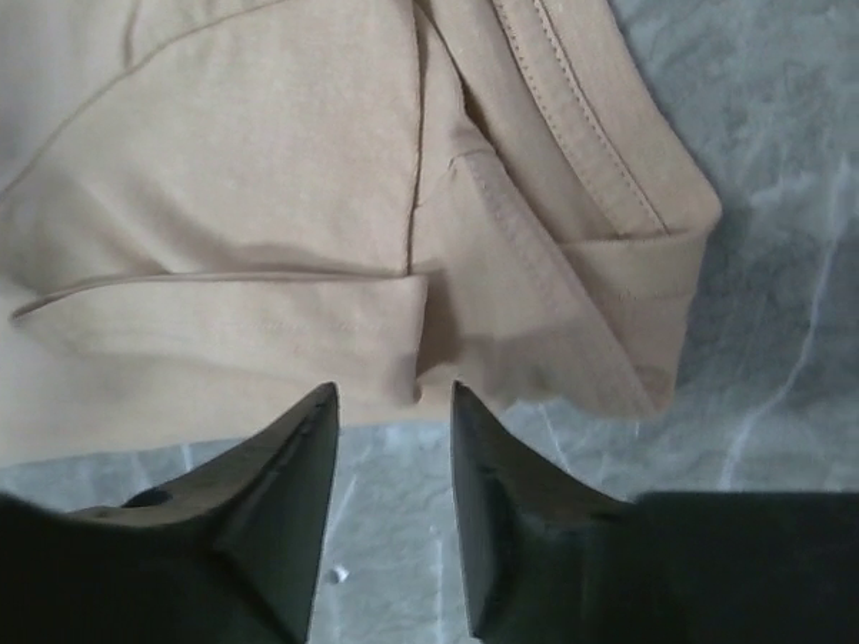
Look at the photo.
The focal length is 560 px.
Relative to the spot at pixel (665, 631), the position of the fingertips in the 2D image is higher.
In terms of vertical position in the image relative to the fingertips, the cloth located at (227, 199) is further up.
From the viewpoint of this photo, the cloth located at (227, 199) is 0.201 m away.
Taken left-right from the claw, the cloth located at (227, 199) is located 0.062 m left.
